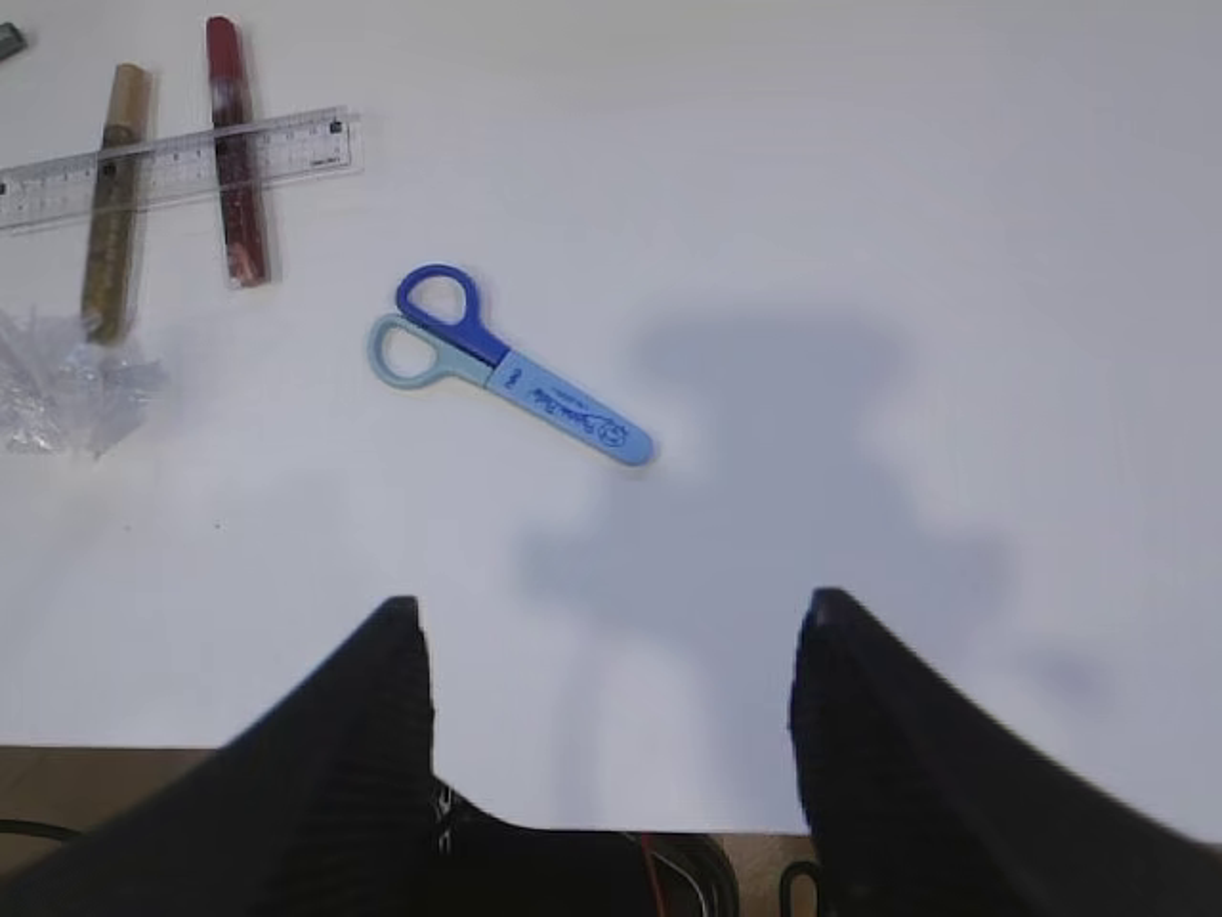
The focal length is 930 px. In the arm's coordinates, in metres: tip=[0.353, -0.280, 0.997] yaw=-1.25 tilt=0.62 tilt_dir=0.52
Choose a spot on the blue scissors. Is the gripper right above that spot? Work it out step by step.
Blue scissors: at (472, 354)
Spot straight below the gripper: (678, 601)
Gap right in the image ≈ -0.078 m
Gap up in the image ≈ 0.095 m
Image right, in the arm's axes = (cos(yaw), sin(yaw)) = (cos(-1.25), sin(-1.25)) = (0.315, -0.949)
Image up, in the arm's axes = (-sin(yaw), cos(yaw)) = (0.949, 0.315)
Move = gap right · image right + gap up · image up = -0.078 · (0.315, -0.949) + 0.095 · (0.949, 0.315) = (0.066, 0.104) m
New position = tip + move = (0.353, -0.280) + (0.066, 0.104) = (0.419, -0.176) m
Length of the move = √(0.066² + 0.104²) = 0.123 m
Lined up (within 0.02 m)? 0.123 ≥ 0.02, so no
